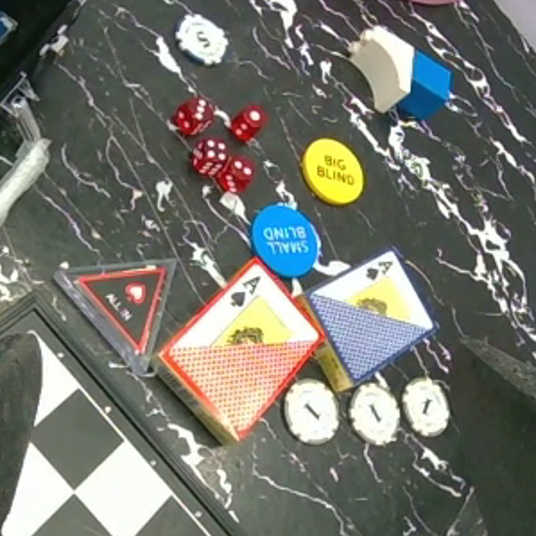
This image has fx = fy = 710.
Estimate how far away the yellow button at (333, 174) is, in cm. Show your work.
Real size ≈ 5.0 cm
Opposite edges: (308, 148), (357, 198)
Apparent size = √((357 − 308)² + (198 − 148)²) = 70 px
Depth = focal length × real size ÷ apparent size = 710 × 5.0 ÷ 70 = 50.7 cm
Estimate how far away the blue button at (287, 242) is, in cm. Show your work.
Real size ≈ 5.1 cm
Opposite edges: (259, 214), (313, 268)
Apparent size = √((313 − 259)² + (268 − 214)²) = 76 px
Depth = focal length × real size ÷ apparent size = 710 × 5.1 ÷ 76 = 47.6 cm
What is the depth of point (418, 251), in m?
0.529
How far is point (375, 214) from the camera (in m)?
0.519
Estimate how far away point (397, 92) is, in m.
0.541
